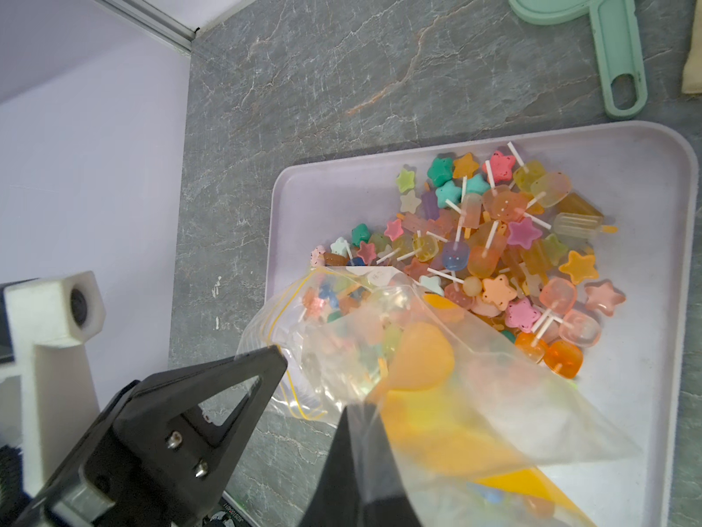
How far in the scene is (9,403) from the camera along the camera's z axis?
120 mm

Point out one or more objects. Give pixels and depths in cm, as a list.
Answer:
- tray [643,182]: 18.7 cm

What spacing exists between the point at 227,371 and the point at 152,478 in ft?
0.167

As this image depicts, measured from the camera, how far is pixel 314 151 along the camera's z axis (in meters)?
0.363

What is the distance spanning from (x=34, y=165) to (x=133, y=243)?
0.552ft

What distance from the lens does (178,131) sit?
1.966 ft

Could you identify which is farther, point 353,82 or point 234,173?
point 234,173

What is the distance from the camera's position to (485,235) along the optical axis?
0.231m

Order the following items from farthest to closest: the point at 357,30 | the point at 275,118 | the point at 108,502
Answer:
the point at 275,118
the point at 357,30
the point at 108,502

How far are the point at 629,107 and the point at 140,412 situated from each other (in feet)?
1.108

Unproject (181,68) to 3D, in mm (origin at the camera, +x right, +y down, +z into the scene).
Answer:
(-337, -361, 585)

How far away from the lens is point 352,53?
1.089ft

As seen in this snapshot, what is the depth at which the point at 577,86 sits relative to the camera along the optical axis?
0.212m

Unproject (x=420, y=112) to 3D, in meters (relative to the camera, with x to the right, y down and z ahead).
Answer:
(0.067, -0.137, 0.283)

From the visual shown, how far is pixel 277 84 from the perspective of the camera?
0.405 meters

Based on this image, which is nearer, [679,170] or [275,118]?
[679,170]

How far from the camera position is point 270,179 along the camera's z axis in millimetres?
409

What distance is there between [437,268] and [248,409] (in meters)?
0.175
